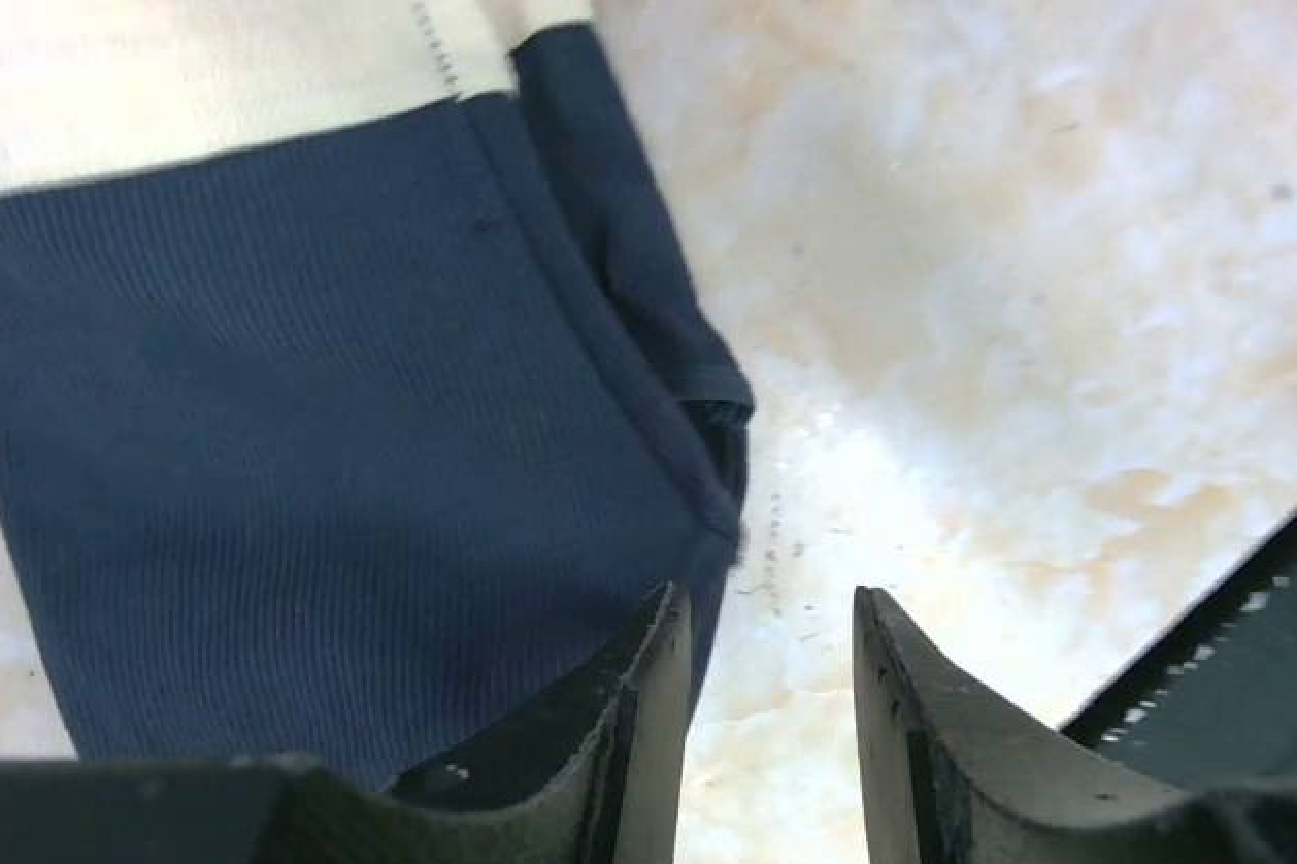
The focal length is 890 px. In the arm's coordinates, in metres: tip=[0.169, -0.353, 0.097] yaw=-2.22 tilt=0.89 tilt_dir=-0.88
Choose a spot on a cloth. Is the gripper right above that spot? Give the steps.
Cloth: pixel (357, 396)
Spot straight below the gripper: (686, 571)
Offset right in the picture ≈ -0.074 m
Offset up in the picture ≈ 0.039 m
Picture right, in the arm's axes = (cos(yaw), sin(yaw)) = (cos(-2.22), sin(-2.22)) = (-0.605, -0.797)
Picture up, in the arm's axes = (-sin(yaw), cos(yaw)) = (0.797, -0.605)
Move = offset right × picture right + offset up × picture up = -0.074 × (-0.605, -0.797) + 0.039 × (0.797, -0.605) = (0.076, 0.035) m
New position = tip + move = (0.169, -0.353) + (0.076, 0.035) = (0.245, -0.318) m
Distance to move = √(0.076² + 0.035²) = 0.084 m
Lined up (within 0.02 m)? 0.084 ≥ 0.02, so no
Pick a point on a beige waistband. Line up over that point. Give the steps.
Beige waistband: pixel (132, 102)
Spot straight below the gripper: (686, 571)
Offset right in the picture ≈ -0.117 m
Offset up in the picture ≈ 0.100 m
Picture right, in the arm's axes = (cos(yaw), sin(yaw)) = (cos(-2.22), sin(-2.22)) = (-0.605, -0.797)
Picture up, in the arm's axes = (-sin(yaw), cos(yaw)) = (0.797, -0.605)
Move = offset right × picture right + offset up × picture up = -0.117 × (-0.605, -0.797) + 0.100 × (0.797, -0.605) = (0.150, 0.033) m
New position = tip + move = (0.169, -0.353) + (0.150, 0.033) = (0.319, -0.320) m
Distance to move = √(0.150² + 0.033²) = 0.154 m
Lined up before moving (within 0.02 m)? 0.154 ≥ 0.02, so no
